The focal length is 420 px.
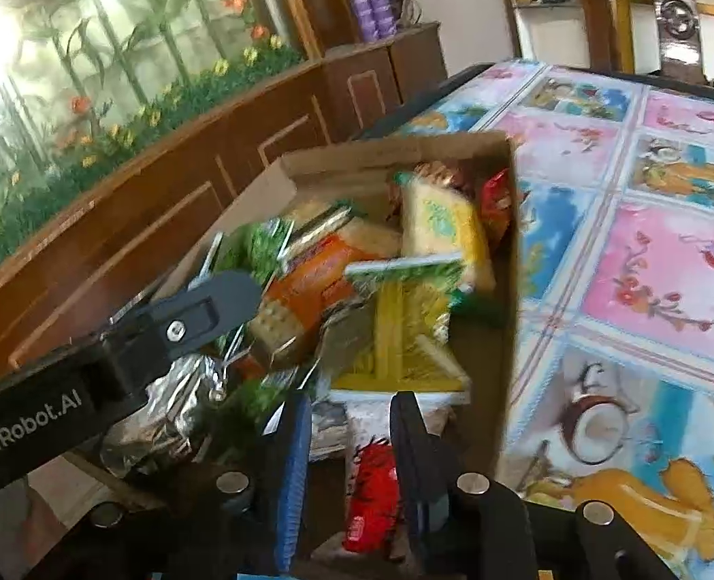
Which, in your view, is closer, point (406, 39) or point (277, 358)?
point (277, 358)

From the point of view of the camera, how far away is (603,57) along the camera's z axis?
1.072 meters

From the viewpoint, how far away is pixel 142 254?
927 mm

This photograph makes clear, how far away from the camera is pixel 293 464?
0.279 feet

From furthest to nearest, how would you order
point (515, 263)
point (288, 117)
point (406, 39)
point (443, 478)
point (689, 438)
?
point (406, 39) > point (288, 117) > point (515, 263) > point (689, 438) > point (443, 478)

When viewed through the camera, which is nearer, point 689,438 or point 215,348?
point 689,438

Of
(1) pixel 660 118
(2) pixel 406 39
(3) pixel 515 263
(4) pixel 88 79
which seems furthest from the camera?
(2) pixel 406 39

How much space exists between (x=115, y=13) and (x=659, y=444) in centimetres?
124.2

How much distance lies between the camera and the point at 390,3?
1.328 meters

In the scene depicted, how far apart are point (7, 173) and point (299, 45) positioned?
0.968m

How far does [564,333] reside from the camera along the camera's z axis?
0.189 metres

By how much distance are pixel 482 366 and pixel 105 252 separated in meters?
0.930

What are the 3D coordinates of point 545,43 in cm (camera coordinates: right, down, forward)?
(69.1, -89.5, 121.6)

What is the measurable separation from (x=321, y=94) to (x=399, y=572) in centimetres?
138.5

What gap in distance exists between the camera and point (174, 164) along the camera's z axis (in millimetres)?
936

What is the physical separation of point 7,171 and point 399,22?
1.471 meters

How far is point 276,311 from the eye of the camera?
21.7 centimetres

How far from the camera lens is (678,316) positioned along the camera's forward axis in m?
0.171

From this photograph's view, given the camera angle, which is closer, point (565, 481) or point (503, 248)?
point (565, 481)

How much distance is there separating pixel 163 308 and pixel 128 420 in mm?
102

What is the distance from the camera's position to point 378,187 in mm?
337

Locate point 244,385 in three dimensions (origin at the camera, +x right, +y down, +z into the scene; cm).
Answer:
(-4.7, 4.0, 16.9)

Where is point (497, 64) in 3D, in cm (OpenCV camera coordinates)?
(21.4, -34.1, 54.2)
